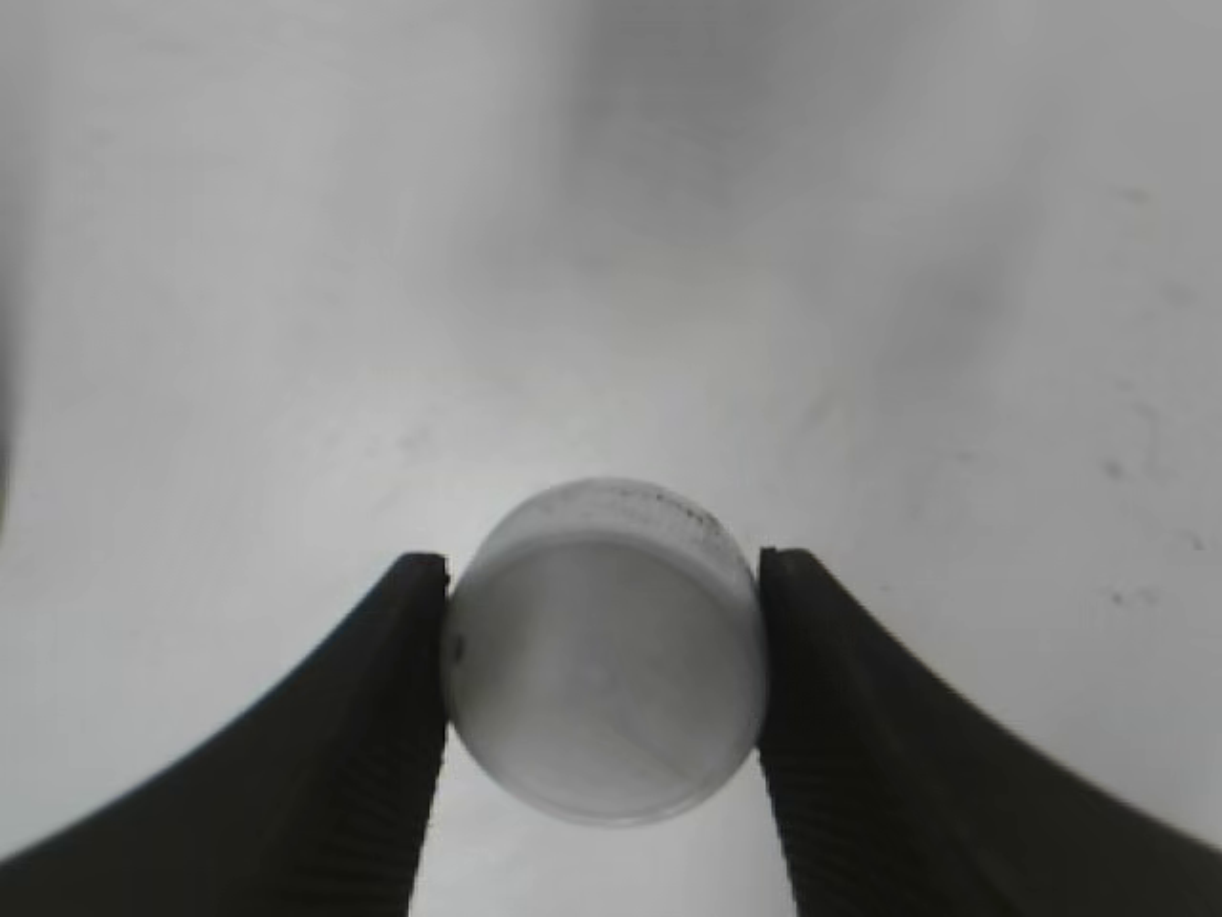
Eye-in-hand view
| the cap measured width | 3.7 cm |
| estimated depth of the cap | 10.5 cm |
